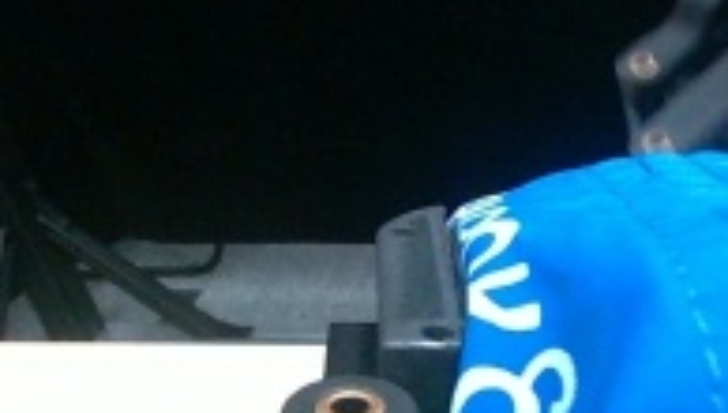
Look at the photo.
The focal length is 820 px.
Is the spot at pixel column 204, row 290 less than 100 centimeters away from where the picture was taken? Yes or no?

No.

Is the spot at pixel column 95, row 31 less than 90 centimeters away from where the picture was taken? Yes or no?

No.

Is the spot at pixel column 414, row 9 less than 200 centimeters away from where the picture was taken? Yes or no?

Yes.

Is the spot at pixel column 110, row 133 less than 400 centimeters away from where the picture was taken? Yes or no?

Yes.

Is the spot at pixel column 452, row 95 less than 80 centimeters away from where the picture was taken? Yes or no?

No.

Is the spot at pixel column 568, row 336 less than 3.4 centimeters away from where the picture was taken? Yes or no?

No.

